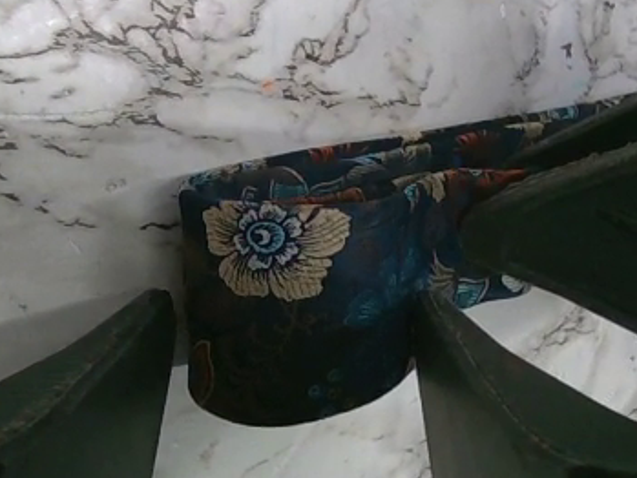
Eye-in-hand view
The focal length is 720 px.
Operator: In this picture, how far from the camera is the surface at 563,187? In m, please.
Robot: ~0.160m
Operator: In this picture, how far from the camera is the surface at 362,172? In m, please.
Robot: ~0.171m
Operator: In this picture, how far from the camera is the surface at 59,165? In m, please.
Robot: ~0.136m
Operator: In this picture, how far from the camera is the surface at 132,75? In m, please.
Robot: ~0.143m
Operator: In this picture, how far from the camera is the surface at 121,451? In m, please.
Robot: ~0.112m
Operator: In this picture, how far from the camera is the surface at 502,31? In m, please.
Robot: ~0.216m
